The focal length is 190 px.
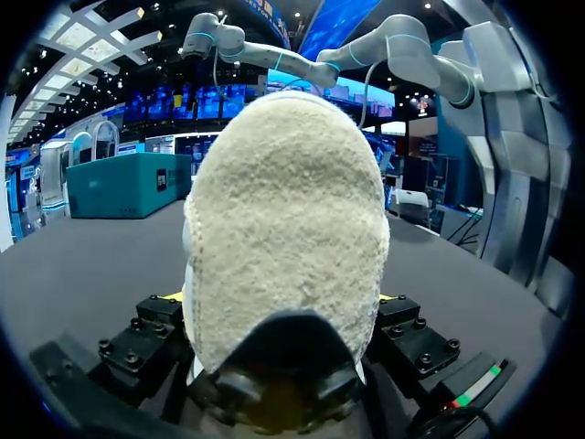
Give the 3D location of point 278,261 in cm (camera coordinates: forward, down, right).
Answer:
(4.7, 1.0, -0.2)

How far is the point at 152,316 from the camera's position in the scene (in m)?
0.06

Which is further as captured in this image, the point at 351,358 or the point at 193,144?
the point at 193,144

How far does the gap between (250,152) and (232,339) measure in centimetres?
5.1

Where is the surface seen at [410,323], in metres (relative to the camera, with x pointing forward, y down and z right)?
(0.061, 0.044, 0.053)

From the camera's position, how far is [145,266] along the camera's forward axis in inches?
6.70

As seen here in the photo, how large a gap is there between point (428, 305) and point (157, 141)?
645.7 centimetres

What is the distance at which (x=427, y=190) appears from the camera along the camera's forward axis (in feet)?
6.31

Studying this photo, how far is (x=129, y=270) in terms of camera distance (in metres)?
0.16

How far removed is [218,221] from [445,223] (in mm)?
1246

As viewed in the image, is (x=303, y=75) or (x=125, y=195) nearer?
(x=125, y=195)

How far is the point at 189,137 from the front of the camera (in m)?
4.81

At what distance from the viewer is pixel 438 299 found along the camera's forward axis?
0.13 meters

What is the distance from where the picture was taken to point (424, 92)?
2969mm

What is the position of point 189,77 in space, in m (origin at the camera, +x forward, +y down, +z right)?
(3.973, -4.132, -2.833)

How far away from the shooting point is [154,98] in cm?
392.5

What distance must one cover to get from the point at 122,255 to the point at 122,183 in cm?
21.0

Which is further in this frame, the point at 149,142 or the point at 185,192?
the point at 149,142

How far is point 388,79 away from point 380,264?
6.28 metres

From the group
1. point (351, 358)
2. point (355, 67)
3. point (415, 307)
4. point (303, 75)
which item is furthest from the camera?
point (303, 75)

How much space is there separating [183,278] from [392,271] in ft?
0.74

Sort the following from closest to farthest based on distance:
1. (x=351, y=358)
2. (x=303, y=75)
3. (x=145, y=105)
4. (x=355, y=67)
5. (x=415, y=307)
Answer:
(x=351, y=358) → (x=415, y=307) → (x=355, y=67) → (x=303, y=75) → (x=145, y=105)

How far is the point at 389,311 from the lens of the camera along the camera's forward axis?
0.07 meters
